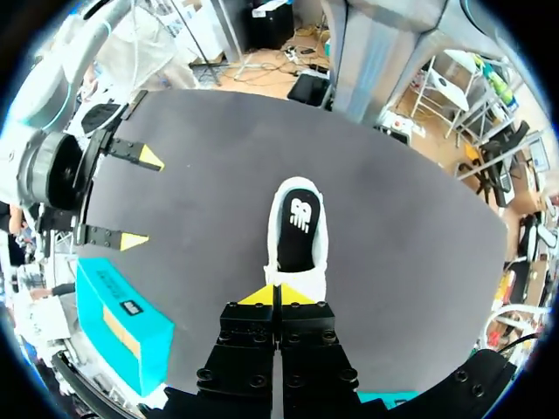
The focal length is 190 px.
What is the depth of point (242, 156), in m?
0.406
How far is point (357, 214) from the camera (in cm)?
35.6
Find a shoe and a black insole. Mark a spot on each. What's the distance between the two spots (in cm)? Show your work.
Shoe: pixel (298, 231), depth ≈ 29.7 cm
Black insole: pixel (301, 204), depth ≈ 26.7 cm
Offset in the image plane ≈ 4.2 cm
Depth offset = 29.7 - 26.7 = 3.0 cm
Total distance = √(offset in the image plane² + depth offset²) = √(4.2² + 3.0²) = 5.2 cm
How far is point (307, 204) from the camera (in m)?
0.265
